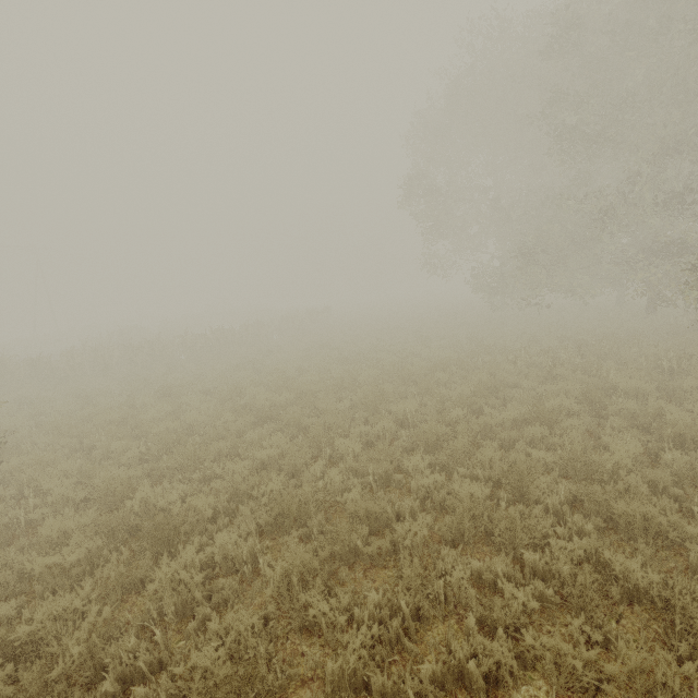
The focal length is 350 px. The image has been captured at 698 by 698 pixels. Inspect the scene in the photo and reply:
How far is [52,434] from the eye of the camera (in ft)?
31.1

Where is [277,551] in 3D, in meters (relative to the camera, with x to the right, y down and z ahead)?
(-1.02, 2.88, 4.97)

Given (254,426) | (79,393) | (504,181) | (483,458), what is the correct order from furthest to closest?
1. (504,181)
2. (79,393)
3. (254,426)
4. (483,458)

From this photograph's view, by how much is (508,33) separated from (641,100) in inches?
474

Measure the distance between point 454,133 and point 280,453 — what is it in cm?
2577

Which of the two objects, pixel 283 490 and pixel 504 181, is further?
pixel 504 181

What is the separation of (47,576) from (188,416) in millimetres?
5125

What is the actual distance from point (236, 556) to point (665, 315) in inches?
856

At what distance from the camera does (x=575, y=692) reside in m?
2.94

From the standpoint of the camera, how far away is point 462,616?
3.75 m

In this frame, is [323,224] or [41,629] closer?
[41,629]

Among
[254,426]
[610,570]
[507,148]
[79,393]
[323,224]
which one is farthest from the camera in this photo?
[323,224]

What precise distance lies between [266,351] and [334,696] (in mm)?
16057

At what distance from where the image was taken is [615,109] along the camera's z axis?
1277 cm

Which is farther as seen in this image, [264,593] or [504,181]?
[504,181]

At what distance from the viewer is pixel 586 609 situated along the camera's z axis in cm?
349

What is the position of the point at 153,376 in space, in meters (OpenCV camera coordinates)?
(-9.26, 1.31, 16.50)

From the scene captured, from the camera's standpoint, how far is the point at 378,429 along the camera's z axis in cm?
743

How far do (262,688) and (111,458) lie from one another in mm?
7102

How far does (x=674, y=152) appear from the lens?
470 inches

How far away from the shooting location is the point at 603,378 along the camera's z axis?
31.0ft

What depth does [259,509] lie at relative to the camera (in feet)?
18.0

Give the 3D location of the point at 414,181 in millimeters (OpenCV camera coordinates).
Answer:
(4213, -10688, 22281)
